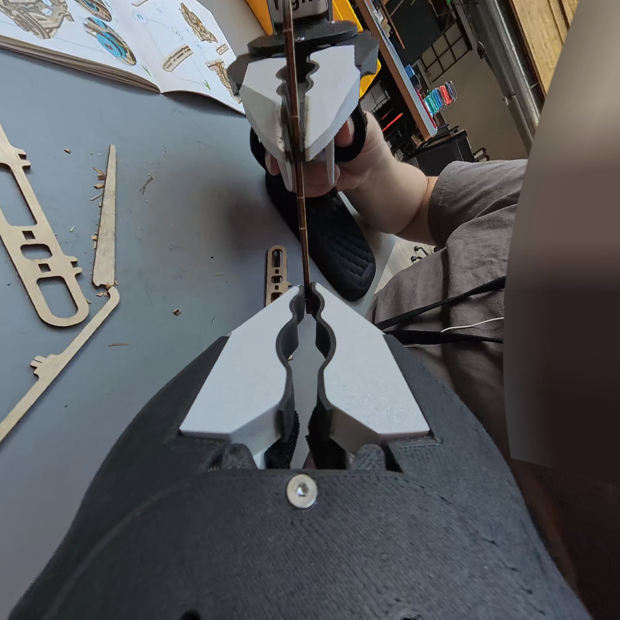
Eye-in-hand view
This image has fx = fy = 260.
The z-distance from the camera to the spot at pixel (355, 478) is 5.2 centimetres.
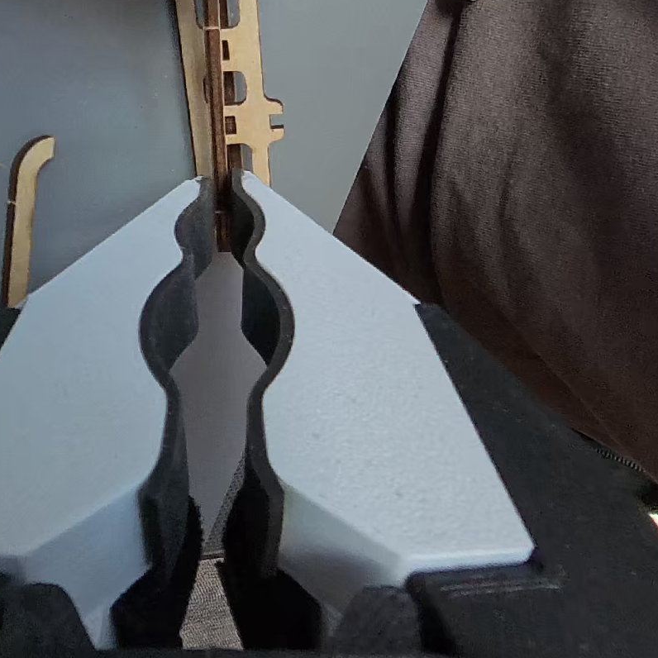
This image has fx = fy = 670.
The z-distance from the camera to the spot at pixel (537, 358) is 26.3 centimetres.
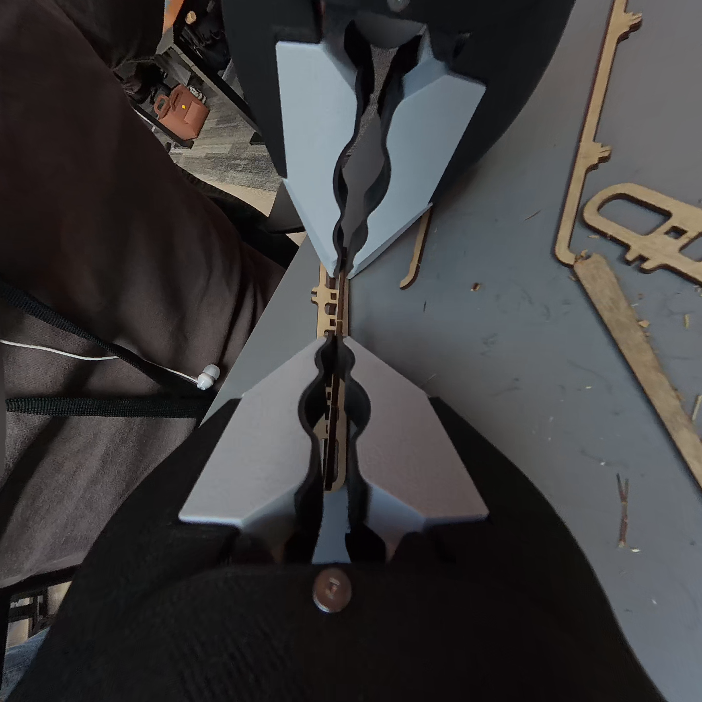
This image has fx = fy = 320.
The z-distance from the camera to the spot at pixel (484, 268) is 14.2 centimetres.
